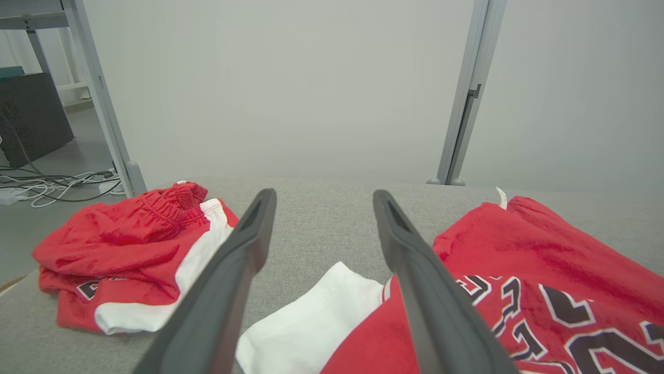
**Quick sanity check: the point at x=408, y=40 more than 40 in out from the camera?
A) No B) Yes**
A

**In this picture, how far from the camera is the point at x=270, y=137?
A) 28.5 in B) 50.1 in**
A

**Could you estimate how much farther the point at x=111, y=175 is from the camera than the point at x=592, y=14?
A) 26.3 in B) 13.4 in**
A

**How much larger is the depth of the point at x=569, y=55 than that of the point at x=416, y=277?
A) 34.3 in B) 19.3 in**
B

**How far does the point at x=318, y=34 lie from the point of view of this shot?
A) 138.3 in B) 23.5 in C) 42.4 in D) 76.6 in**
B

**how far the point at x=318, y=34 from the point at x=592, y=14
A) 24.0 in B) 105.5 in C) 50.3 in**
A

